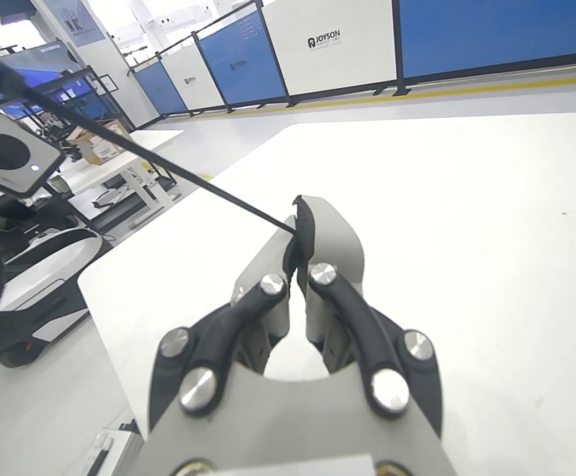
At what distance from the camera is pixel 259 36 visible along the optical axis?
7.254 ft

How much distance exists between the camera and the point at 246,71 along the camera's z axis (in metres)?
2.585

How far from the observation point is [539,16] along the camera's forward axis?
1.074 m

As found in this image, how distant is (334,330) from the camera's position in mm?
83

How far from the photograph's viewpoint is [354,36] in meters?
1.722

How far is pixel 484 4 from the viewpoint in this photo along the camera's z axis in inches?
46.00

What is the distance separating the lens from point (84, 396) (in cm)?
119.9

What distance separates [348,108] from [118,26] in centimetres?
432.5

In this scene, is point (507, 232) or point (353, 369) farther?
point (507, 232)

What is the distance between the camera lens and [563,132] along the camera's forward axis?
0.270 metres

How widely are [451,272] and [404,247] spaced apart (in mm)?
52

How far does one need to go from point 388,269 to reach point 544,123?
0.323 metres

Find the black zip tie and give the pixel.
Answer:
(187,173)

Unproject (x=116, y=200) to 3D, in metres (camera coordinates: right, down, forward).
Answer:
(-1.422, -0.333, 2.244)

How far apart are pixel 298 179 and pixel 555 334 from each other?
0.357m

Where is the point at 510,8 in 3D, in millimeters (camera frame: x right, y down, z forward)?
(1240, -1275, 1117)

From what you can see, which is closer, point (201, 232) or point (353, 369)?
point (353, 369)

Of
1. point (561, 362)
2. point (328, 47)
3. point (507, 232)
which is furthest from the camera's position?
point (328, 47)
